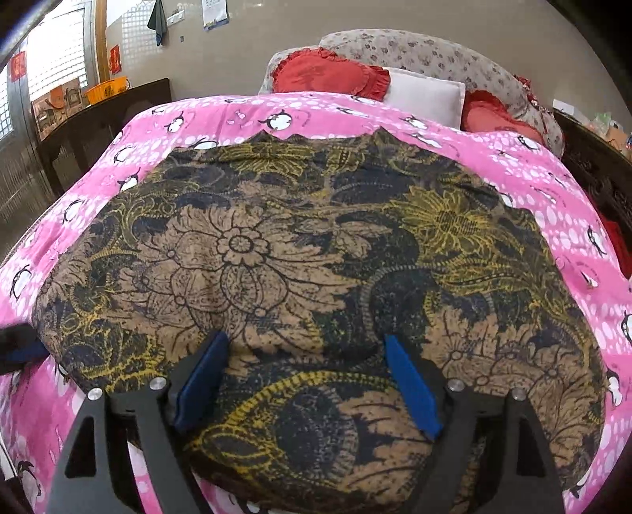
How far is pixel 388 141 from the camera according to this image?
0.222 m

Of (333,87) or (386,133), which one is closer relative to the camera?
(386,133)

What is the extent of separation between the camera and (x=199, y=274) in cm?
12.6

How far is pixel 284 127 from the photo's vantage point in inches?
10.43

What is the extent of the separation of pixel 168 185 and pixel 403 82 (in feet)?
2.540

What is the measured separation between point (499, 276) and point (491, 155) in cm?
29.7

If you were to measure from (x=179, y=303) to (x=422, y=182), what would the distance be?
206 mm

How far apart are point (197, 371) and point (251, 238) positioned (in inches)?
3.56

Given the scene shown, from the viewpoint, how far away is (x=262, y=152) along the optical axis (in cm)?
21.9

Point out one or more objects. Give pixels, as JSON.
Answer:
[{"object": "pink fleece penguin blanket", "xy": [553, 186]}]

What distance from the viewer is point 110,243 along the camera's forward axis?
14.5cm

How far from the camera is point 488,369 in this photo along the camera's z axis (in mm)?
91

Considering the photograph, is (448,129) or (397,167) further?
(448,129)

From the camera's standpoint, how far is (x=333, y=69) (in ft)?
1.923

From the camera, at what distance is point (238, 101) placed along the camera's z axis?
302 millimetres

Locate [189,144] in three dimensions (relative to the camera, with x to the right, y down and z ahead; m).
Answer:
(-0.165, -0.177, 0.280)

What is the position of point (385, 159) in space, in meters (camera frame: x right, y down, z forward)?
(0.076, -0.105, 0.206)

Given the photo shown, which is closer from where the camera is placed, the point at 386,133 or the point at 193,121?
the point at 386,133
